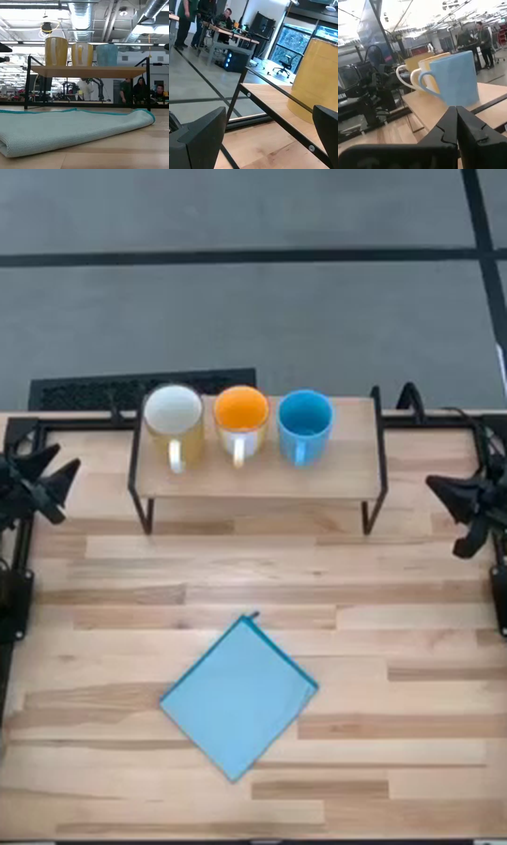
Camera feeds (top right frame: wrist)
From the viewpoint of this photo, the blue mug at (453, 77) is 223 mm away.
